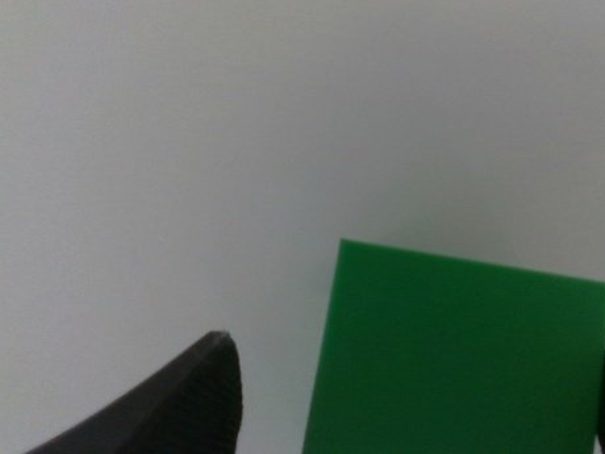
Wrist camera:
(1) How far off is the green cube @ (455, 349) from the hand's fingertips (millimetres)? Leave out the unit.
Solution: 13
